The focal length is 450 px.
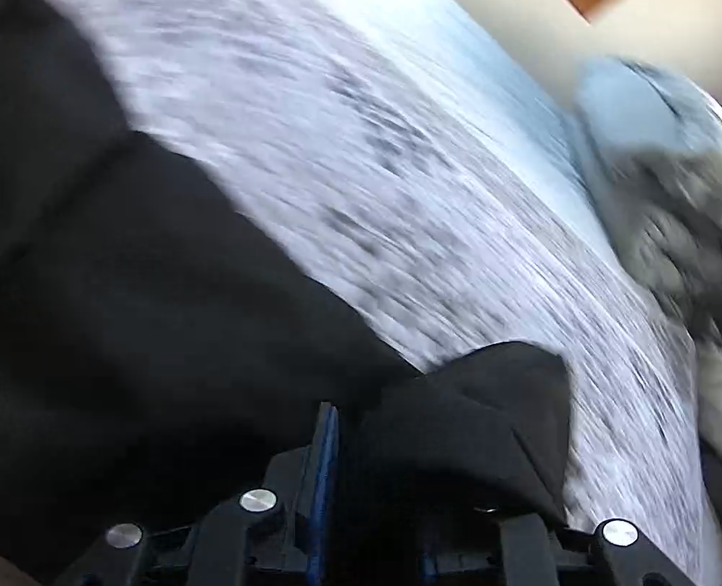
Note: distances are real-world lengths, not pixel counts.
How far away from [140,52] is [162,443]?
259 millimetres

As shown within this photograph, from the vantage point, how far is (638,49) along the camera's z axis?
161.4cm

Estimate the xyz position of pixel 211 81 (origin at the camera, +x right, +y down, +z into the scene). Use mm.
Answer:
(-108, -153, 286)

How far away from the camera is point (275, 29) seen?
39.0cm

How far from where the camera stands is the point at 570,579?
5.9 centimetres

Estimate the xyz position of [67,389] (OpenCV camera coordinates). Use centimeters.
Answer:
(-9.5, 3.0, 12.0)

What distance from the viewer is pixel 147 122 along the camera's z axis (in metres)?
0.229

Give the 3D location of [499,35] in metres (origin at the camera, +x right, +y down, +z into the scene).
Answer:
(0.583, -1.102, 1.622)

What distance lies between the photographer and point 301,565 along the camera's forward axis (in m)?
0.059

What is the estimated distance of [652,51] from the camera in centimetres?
160.7

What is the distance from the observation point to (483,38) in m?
1.163

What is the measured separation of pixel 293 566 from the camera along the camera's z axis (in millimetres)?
59

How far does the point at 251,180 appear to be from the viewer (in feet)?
0.873

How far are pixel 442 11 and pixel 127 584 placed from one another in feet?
4.109

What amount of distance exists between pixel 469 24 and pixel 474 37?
108 millimetres
